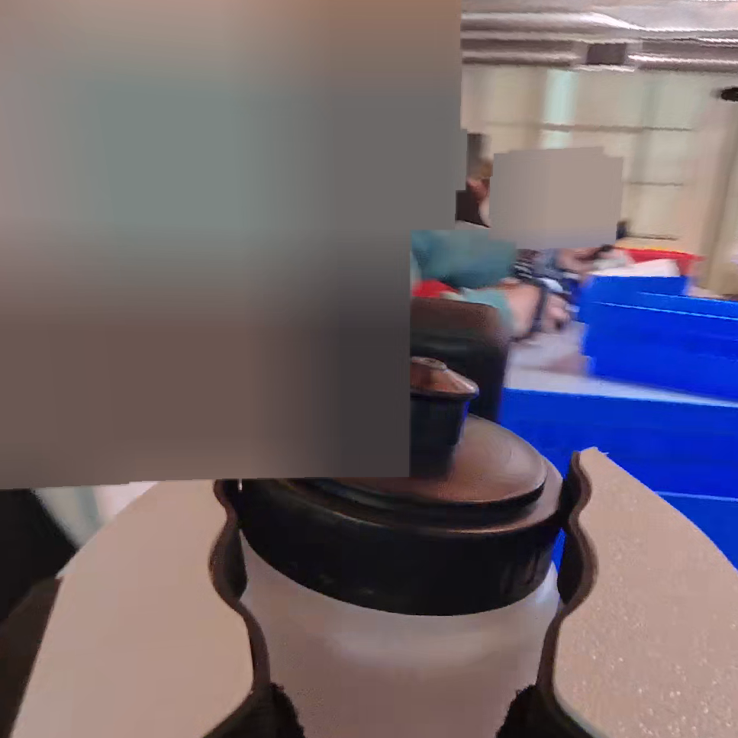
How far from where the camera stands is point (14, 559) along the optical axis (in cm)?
25.1

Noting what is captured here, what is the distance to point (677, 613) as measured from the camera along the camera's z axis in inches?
3.04

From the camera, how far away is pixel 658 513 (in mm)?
99

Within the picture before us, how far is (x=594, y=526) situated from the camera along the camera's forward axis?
0.314ft

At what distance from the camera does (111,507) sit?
11.01 inches

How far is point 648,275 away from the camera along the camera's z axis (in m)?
1.284

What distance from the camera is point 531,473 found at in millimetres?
121

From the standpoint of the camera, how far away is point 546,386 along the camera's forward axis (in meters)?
0.836

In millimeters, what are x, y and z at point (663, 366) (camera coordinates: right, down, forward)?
(413, 8, 851)

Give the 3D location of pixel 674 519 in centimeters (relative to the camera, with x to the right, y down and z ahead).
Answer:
(5.2, 2.6, 9.8)

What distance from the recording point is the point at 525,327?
110.3cm
